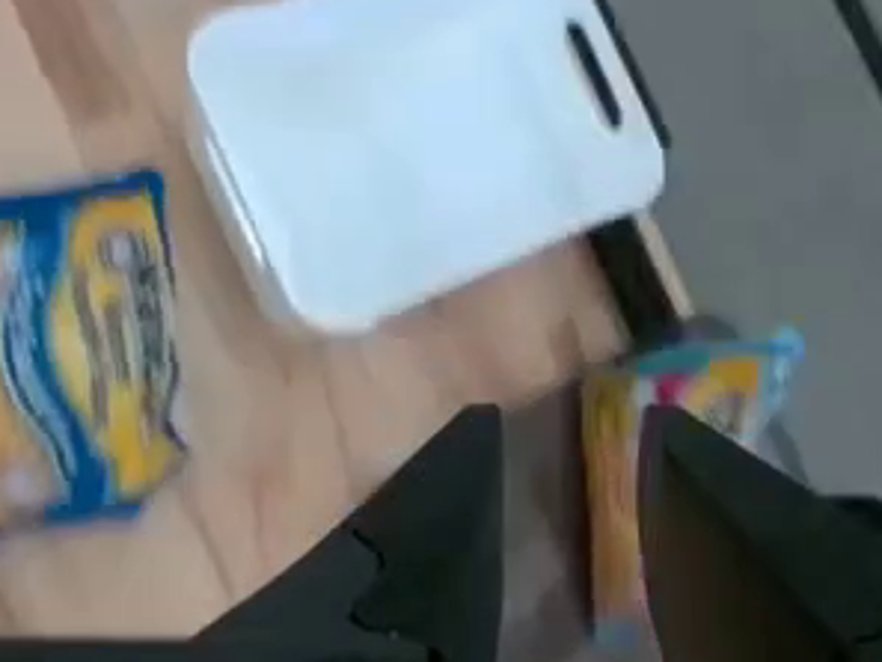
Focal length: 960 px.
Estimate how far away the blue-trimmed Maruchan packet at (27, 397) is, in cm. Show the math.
Real size ≈ 13.1 cm
Edges: (4, 198), (43, 522)
Size in pixels = √((43 − 4)² + (522 − 198)²) = 326 px
Depth = focal length × real size ÷ size in pixels = 960 × 13.1 ÷ 326 = 38.6 cm
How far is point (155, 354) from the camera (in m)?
0.39
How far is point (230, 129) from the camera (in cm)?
37.9
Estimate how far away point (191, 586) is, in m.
0.41
